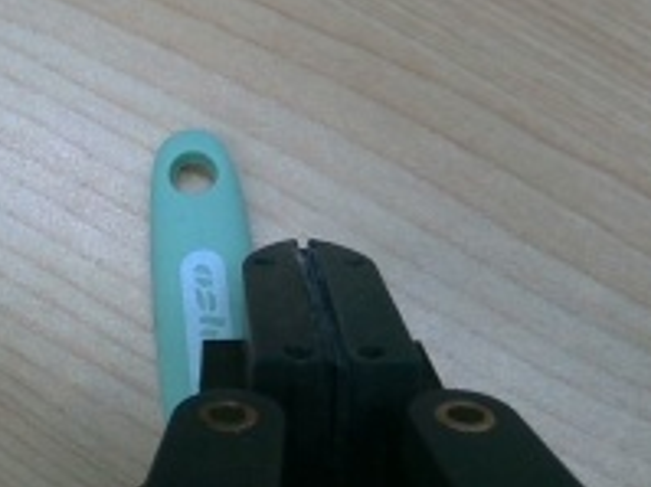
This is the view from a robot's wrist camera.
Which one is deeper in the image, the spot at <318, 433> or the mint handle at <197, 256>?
the mint handle at <197, 256>
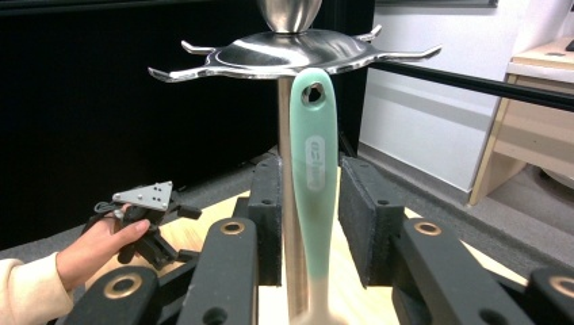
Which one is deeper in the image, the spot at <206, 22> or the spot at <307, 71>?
the spot at <206, 22>
